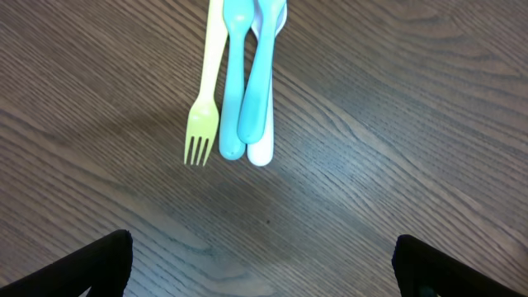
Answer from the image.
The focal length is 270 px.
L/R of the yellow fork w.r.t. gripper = Left
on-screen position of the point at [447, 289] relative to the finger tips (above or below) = Below
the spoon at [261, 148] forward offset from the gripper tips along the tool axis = 130 mm
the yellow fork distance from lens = 223 mm
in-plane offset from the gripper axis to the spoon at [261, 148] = 3 mm left and 25 mm down
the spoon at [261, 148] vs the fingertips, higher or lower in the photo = Higher
